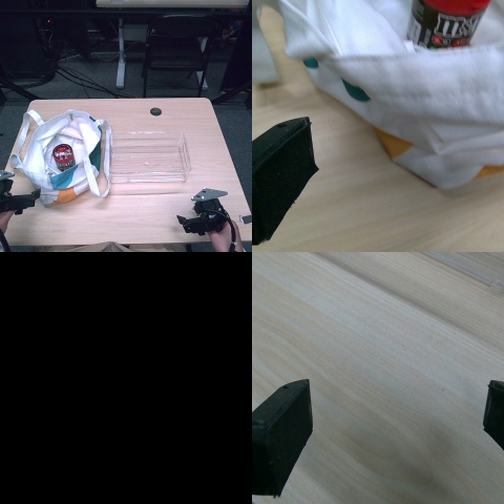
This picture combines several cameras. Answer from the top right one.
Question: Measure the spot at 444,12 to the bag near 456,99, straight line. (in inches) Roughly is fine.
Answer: 4

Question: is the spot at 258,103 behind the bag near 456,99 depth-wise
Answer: Yes

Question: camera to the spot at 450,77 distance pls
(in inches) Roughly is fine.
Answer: 4

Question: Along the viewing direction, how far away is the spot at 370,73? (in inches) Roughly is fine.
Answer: 5

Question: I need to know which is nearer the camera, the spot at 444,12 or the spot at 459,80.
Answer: spot at 459,80

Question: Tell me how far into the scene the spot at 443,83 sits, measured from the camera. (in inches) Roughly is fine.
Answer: 5

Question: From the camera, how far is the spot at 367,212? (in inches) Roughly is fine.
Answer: 7

